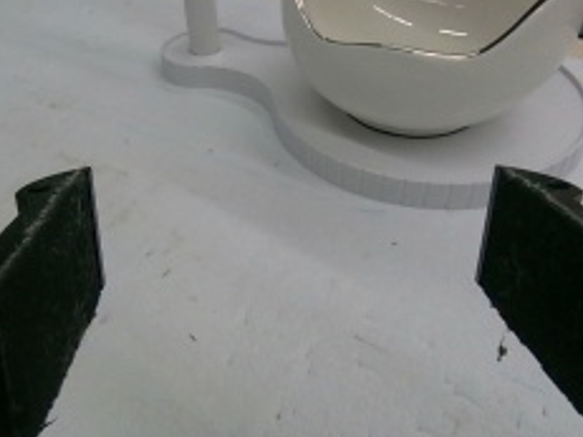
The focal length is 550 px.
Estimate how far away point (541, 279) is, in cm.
9.5
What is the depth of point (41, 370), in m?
0.084
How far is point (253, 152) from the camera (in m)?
0.293
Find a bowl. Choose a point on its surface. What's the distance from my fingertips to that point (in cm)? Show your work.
Where the fingertips would meet: pixel (290, 263), depth ≈ 11.2 cm
Bowl: pixel (435, 13), depth ≈ 29.5 cm
Ahead = object depth − fingertip depth = 29.5 − 11.2 = 18.3 cm
Right of the fingertips ≈ 9.3 cm
Down from the fingertips ≈ -12.4 cm
Total distance = √(ahead² + right² + down²) = √(18.3² + 9.3² + (-12.4)²) = 24.0 cm
